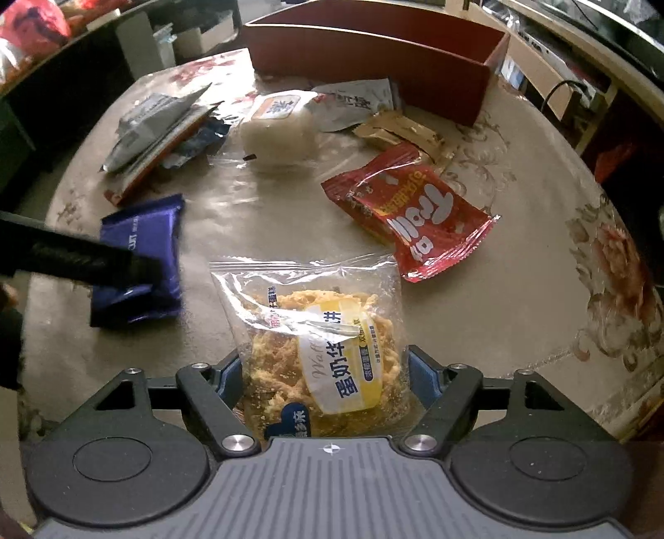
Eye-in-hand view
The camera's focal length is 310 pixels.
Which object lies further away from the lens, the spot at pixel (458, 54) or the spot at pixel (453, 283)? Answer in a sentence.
Comparing how far the spot at pixel (458, 54) and the spot at pixel (453, 283) are from the camera, the farther is the spot at pixel (458, 54).
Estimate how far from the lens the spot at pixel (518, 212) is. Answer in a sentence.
The image puts the spot at pixel (518, 212) at a depth of 198 millimetres.
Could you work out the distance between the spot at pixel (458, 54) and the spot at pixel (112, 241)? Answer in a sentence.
The Euclidean distance from the spot at pixel (458, 54) to the spot at pixel (112, 241) measures 419 millimetres.
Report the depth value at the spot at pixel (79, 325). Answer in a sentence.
The distance between the lens and the spot at pixel (79, 325) is 170 millimetres.
